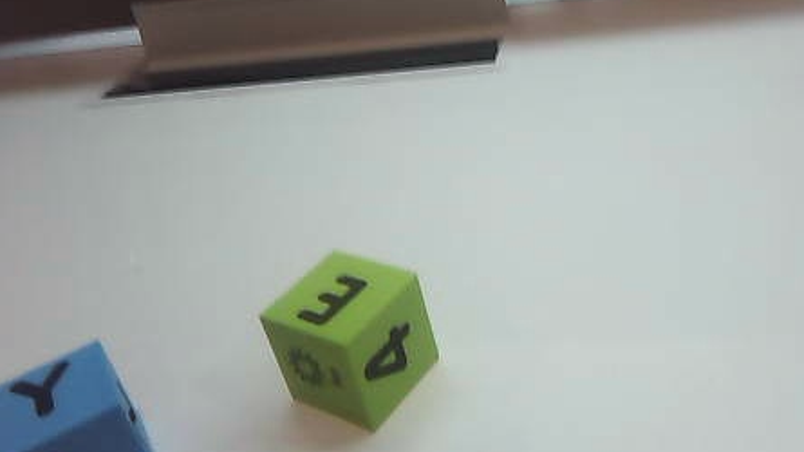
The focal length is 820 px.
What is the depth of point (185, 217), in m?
0.545
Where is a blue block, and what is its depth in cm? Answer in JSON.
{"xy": [65, 451], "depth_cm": 31.8}
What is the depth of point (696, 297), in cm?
40.0
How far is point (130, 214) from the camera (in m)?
0.561
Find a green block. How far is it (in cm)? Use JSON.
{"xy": [351, 335], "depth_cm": 33.7}
